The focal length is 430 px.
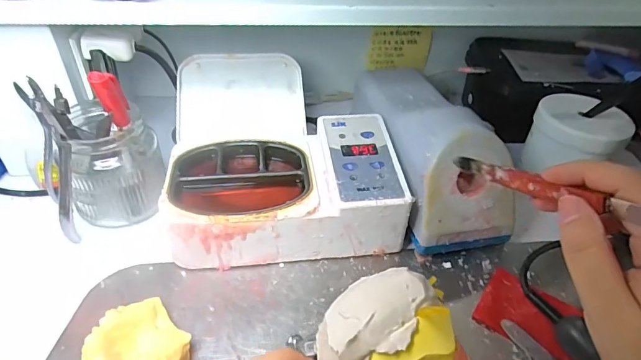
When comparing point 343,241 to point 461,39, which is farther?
point 461,39

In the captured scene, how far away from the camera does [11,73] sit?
0.380m

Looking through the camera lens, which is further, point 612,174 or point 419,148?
point 419,148

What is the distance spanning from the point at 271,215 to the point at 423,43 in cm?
32.6

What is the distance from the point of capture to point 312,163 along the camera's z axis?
1.183 ft

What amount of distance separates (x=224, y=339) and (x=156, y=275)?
0.080 m

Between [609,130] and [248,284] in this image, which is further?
[609,130]

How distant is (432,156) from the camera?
327 millimetres

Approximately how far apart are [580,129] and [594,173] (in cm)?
19.5

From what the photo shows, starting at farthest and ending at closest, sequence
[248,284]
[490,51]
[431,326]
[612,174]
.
[490,51] > [248,284] > [612,174] > [431,326]

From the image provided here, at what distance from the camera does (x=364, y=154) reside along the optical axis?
35.4 centimetres

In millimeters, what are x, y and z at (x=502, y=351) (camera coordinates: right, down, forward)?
(124, 117, 291)

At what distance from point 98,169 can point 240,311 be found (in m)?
0.165

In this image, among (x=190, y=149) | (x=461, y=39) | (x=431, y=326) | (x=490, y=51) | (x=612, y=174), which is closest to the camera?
(x=431, y=326)

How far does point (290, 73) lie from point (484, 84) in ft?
0.713

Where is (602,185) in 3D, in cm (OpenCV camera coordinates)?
(13.3, 0.3, 20.1)

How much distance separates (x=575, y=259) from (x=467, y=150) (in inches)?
5.60

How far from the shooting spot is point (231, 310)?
30.8 cm

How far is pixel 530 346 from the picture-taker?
29.2 centimetres

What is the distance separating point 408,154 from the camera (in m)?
0.353

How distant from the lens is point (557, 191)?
0.223 m

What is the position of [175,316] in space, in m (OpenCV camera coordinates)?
(-0.102, 0.097, 0.300)

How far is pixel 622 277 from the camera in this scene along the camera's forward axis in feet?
0.617
